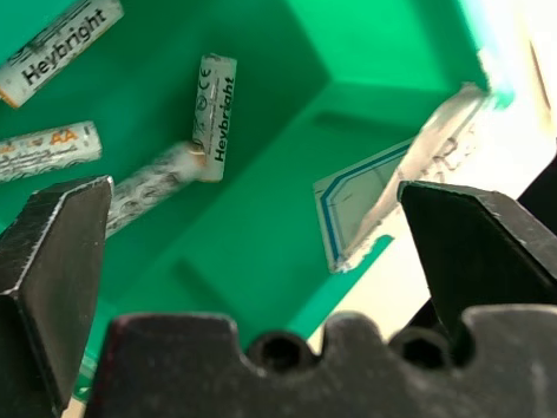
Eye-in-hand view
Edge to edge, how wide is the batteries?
0.6 inches
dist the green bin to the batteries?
2.5 inches
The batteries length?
2.2 inches
